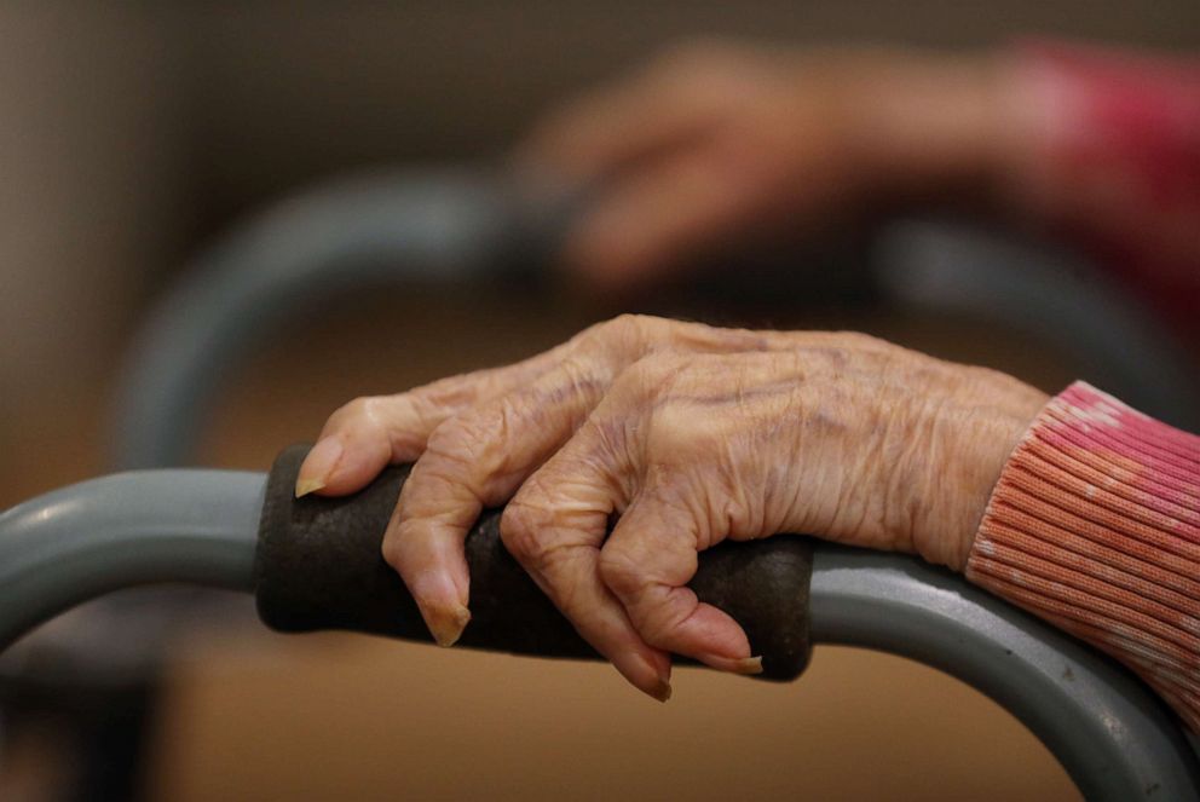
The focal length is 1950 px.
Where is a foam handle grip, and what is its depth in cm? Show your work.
Location: (502, 595)
Endpoints: (255, 557), (807, 615)
Apparent size = sqrt((807 - 255)**2 + (615 - 557)**2) = 555 px
Physical size ~ 12.0 cm
Depth = focal length * physical size / apparent size = 1950 * 12.0 / 555 = 42.2 cm
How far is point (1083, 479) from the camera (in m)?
0.413
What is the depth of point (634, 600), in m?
0.409
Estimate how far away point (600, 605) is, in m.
0.414
